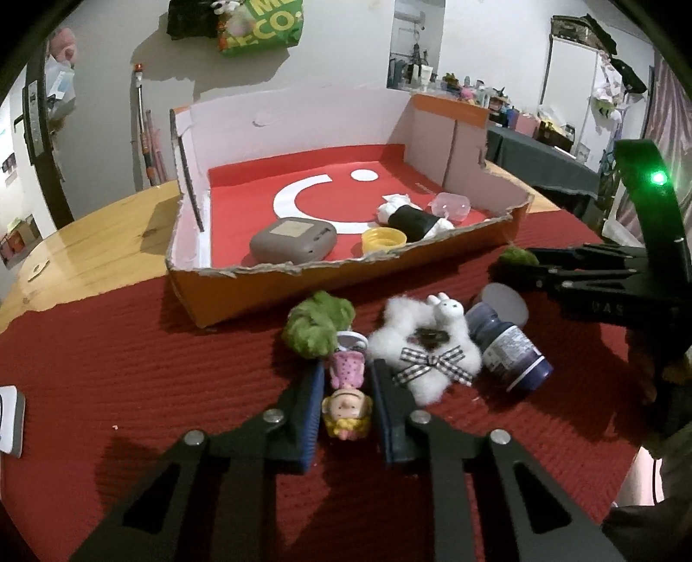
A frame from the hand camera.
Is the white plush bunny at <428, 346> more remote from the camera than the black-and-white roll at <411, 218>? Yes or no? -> no
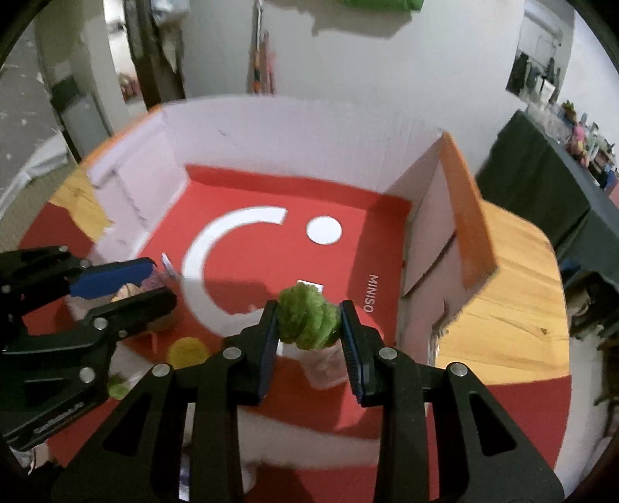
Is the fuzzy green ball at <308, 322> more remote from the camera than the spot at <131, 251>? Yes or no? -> no
